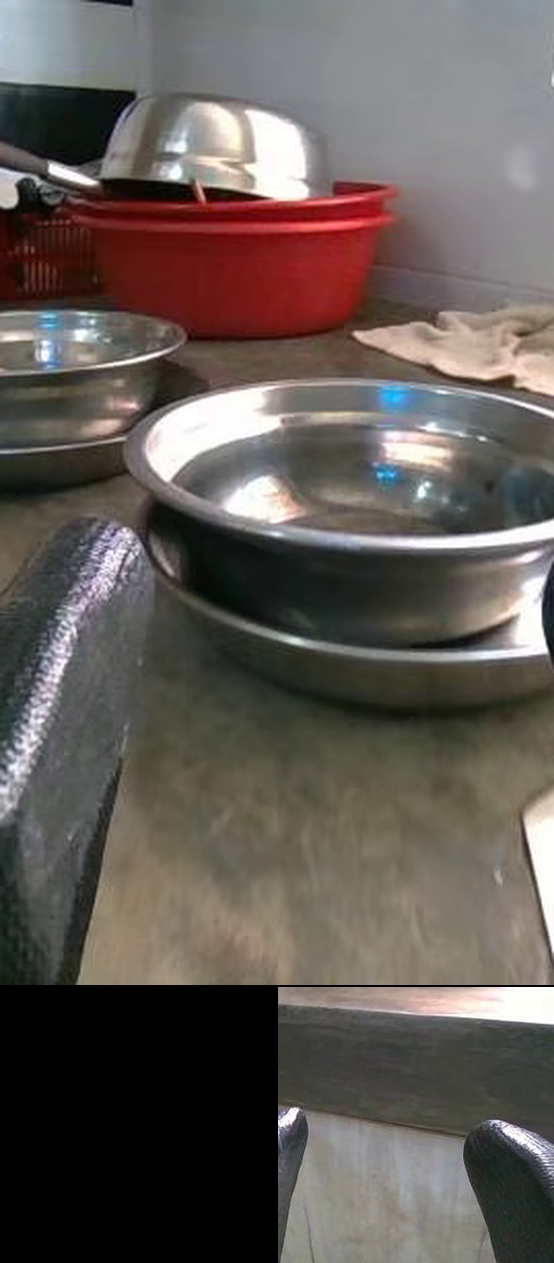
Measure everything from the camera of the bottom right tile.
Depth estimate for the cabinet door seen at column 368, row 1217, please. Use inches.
14.6 in.
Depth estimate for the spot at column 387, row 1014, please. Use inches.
8.8 in.
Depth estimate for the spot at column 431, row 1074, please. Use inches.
9.4 in.
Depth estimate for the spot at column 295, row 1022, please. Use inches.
9.5 in.
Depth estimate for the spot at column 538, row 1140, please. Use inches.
3.6 in.
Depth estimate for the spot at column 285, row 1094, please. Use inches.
10.9 in.
